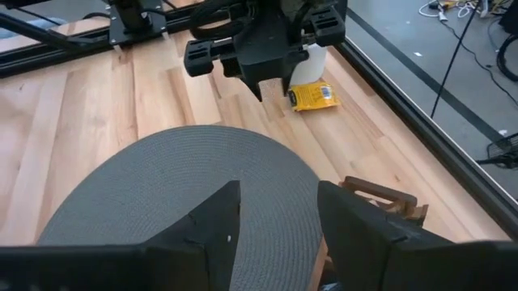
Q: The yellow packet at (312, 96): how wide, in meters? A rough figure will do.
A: Roughly 0.07 meters
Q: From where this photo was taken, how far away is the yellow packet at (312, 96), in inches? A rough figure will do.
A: Roughly 17 inches
